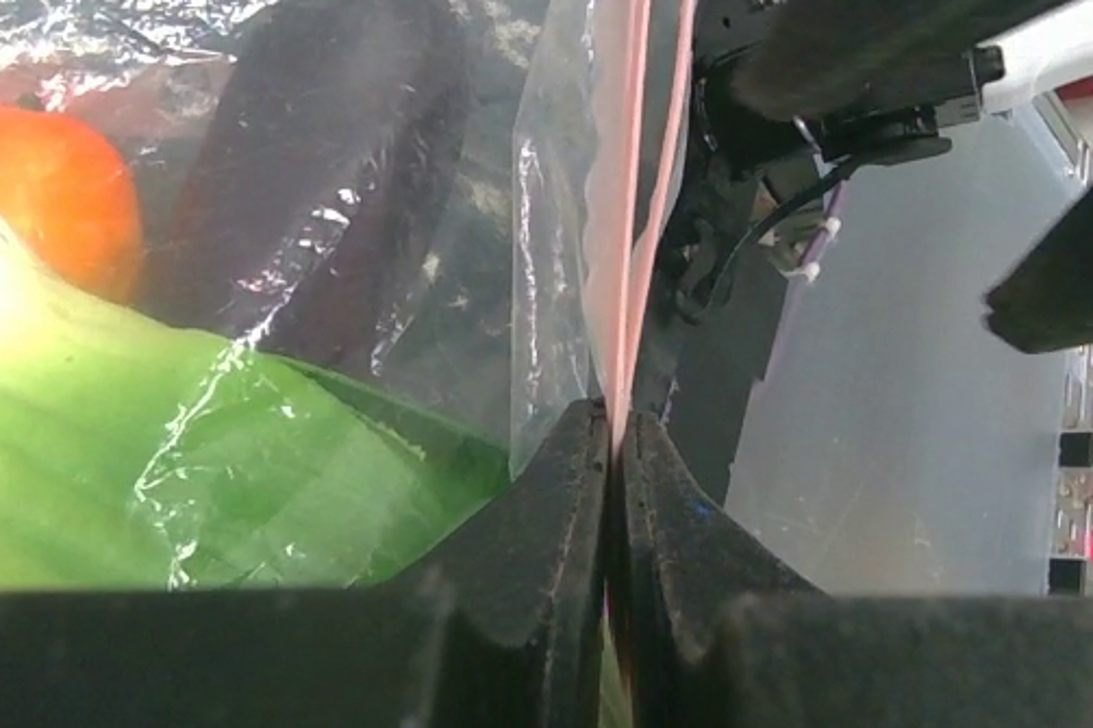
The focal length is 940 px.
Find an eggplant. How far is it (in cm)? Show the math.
Location: (287, 253)
Opposite edges: (216, 111), (441, 213)
Apparent size = √((441 - 216)² + (213 - 111)²) = 247 px
Physical size ≈ 8.8 cm
Distance = focal length × physical size / apparent size = 940 × 8.8 / 247 = 33.5 cm
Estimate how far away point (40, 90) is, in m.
0.273
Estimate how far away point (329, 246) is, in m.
0.330
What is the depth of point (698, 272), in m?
0.460
